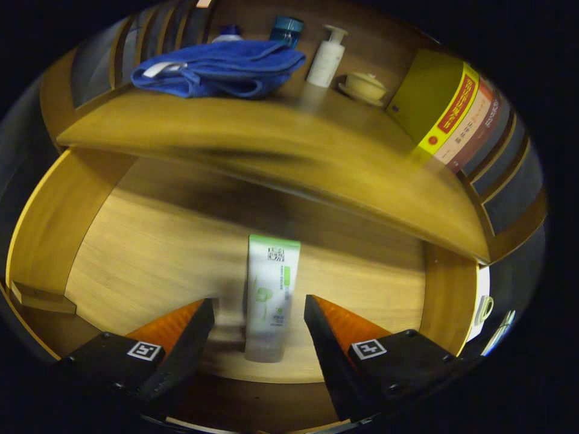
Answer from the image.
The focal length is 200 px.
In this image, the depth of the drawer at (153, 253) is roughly 16.1 cm.
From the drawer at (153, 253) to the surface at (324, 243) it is 18.1 cm.
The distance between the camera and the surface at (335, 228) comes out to 22.3 cm.
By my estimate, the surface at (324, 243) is 21.3 cm from the camera.
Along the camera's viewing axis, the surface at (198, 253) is 17.6 cm out.
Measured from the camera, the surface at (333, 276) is 20.0 cm away.
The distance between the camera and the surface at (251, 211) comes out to 20.9 cm.
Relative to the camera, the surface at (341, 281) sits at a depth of 20.0 cm.
